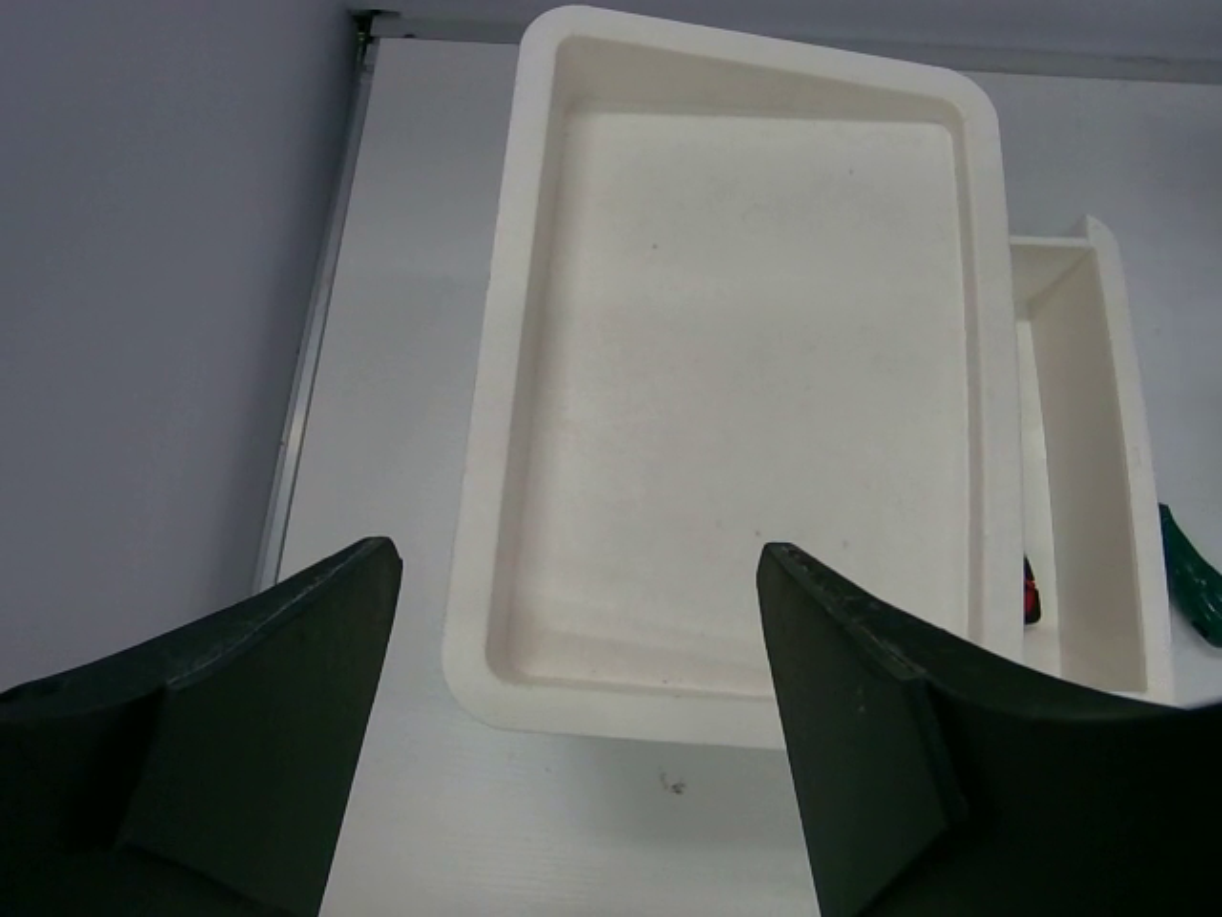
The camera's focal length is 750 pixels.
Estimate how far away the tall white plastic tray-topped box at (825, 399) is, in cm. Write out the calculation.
True size ≈ 19.4 cm
Edge pixels: (481, 359), (1015, 422)
Size in pixels = √((1015 - 481)² + (422 - 359)²) = 538 px
Distance = focal length × true size / size in pixels = 750 × 19.4 / 538 = 27.0 cm
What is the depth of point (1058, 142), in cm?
57.5
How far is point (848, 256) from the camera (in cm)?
29.5
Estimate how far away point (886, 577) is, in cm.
26.5
